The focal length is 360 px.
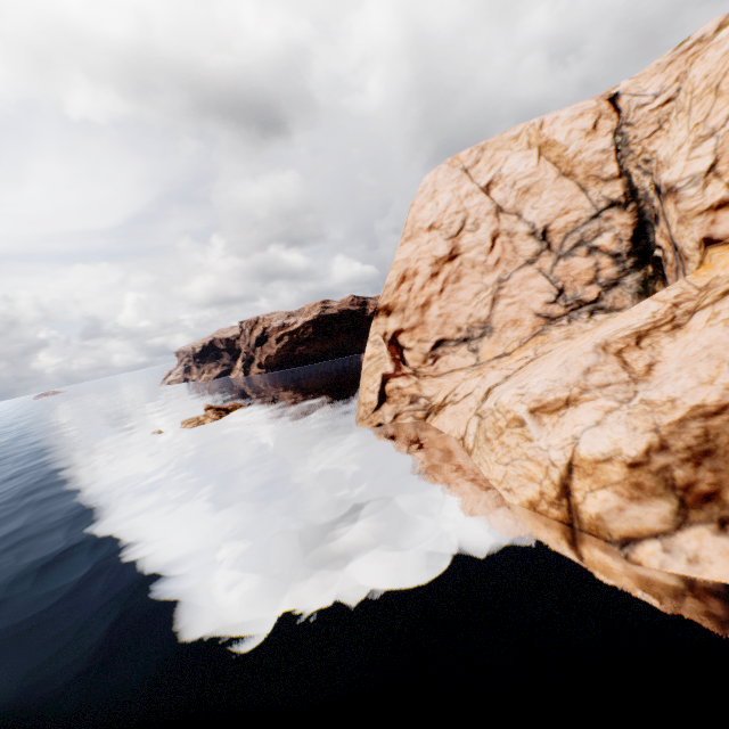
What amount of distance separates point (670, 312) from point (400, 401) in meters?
21.8

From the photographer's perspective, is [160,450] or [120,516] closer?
[120,516]

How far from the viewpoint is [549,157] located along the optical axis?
119 feet

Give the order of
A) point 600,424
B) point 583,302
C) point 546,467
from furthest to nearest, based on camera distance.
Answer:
point 583,302, point 546,467, point 600,424

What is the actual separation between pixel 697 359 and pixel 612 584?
9494 millimetres

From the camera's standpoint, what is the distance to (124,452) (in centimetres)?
4581

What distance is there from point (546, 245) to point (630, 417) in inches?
1050

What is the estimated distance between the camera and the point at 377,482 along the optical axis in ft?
77.7

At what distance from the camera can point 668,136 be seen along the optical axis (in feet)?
83.3

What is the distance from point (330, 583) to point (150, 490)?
2290 centimetres

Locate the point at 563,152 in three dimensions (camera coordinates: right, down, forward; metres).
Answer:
(19.19, -20.51, 35.19)

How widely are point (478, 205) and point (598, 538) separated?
37.3 metres

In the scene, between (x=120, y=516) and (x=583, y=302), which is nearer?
(x=120, y=516)

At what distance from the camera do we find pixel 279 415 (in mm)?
47844

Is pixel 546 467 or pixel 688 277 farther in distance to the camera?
pixel 688 277

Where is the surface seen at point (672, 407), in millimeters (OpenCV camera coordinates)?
(12026, 1667, 14227)

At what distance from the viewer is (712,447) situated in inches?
507

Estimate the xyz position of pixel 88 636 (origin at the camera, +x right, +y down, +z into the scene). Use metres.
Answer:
(-11.85, 11.65, 15.63)

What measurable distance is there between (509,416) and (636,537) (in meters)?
7.85

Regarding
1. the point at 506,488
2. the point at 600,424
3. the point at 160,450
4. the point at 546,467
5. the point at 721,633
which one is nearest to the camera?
the point at 721,633

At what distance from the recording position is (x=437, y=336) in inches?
1645

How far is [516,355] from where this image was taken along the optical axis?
1341 inches

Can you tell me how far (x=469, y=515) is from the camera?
18.2 meters
